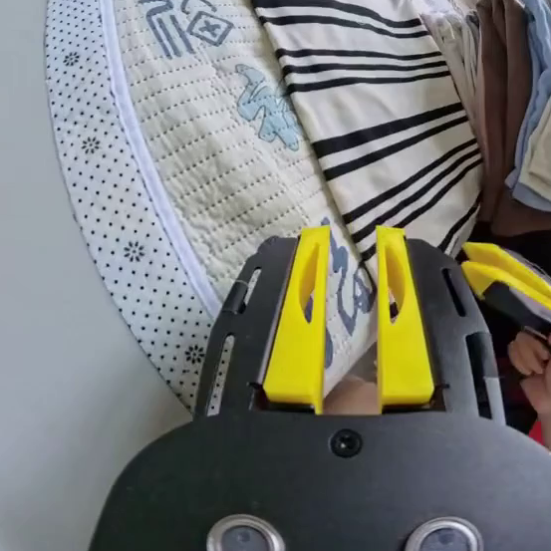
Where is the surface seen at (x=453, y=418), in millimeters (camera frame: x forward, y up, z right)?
(47, -32, 35)

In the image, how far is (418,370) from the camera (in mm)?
64

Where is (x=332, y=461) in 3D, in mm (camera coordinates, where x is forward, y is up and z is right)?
(49, -37, 9)

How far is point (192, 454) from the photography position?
56 millimetres

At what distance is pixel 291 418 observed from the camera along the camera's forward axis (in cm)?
5.8

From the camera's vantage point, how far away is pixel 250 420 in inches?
2.34

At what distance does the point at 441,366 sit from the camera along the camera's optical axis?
0.063 metres

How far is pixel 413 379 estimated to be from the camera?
0.206 feet

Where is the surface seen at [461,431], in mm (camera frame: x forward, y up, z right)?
(45, -35, 35)

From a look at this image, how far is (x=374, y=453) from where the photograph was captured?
1.89 inches

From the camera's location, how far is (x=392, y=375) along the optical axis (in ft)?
0.215

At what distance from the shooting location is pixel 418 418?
0.050 metres
